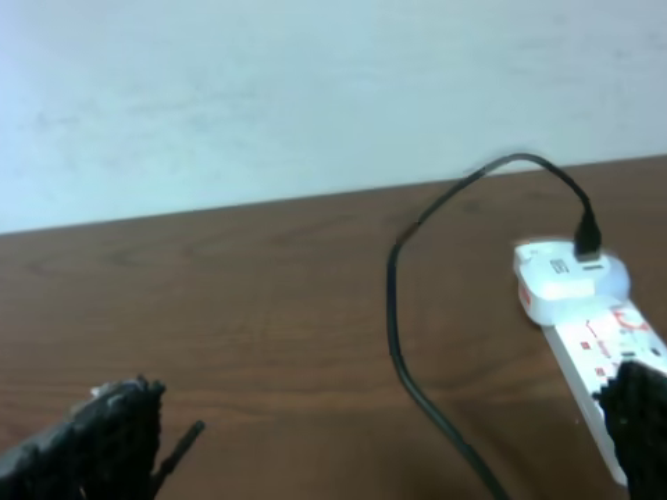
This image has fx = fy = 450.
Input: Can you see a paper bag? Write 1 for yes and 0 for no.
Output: 0
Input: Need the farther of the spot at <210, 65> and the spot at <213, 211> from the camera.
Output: the spot at <213, 211>
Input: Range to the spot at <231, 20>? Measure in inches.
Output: 19.7 inches
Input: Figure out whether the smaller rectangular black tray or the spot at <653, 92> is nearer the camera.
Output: not in the image
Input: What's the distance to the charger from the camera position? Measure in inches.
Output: 15.5 inches
